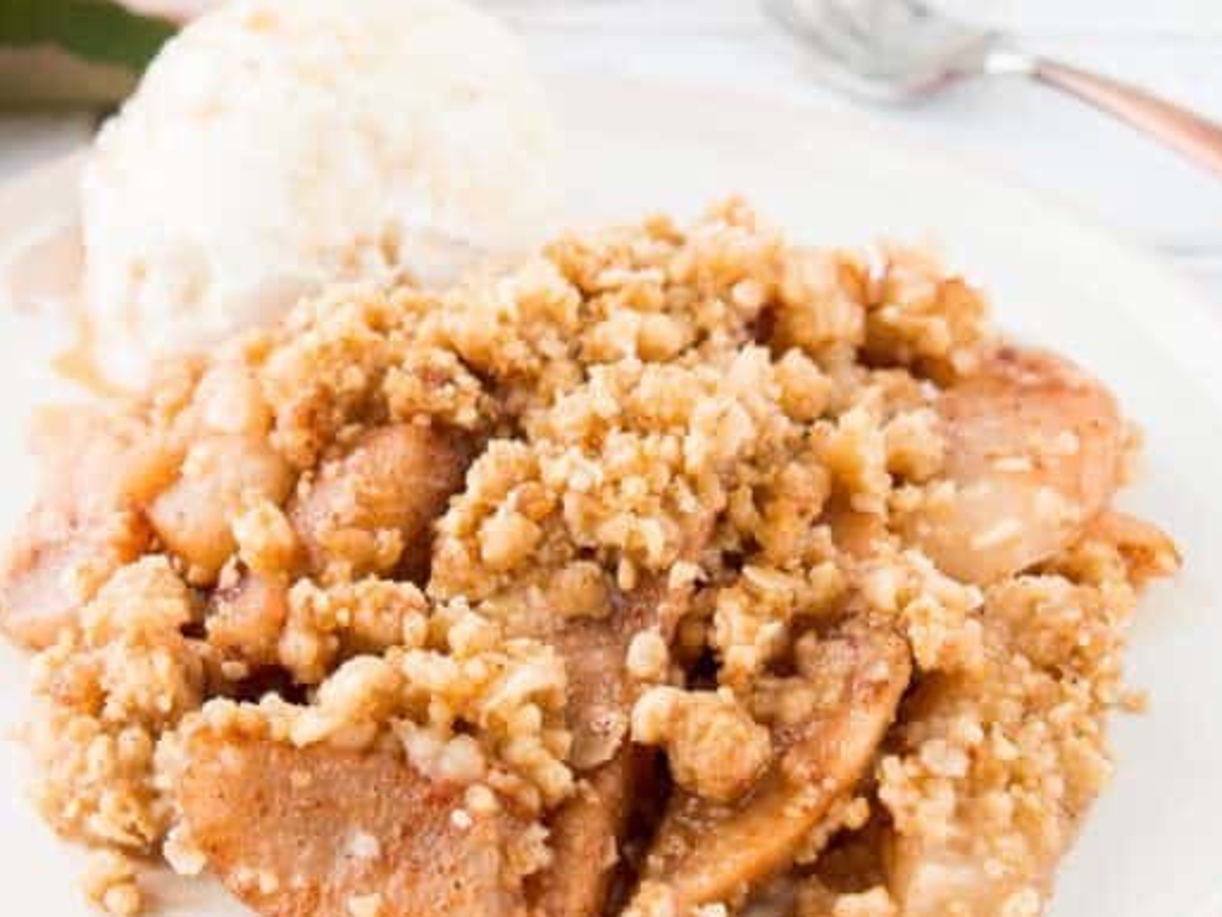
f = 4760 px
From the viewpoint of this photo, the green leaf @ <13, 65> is 26.6 inches away.
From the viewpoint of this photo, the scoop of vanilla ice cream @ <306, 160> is 23.2 inches away.
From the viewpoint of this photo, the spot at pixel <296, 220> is 23.1 inches away.
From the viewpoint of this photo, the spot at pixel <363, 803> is 20.0 inches away.
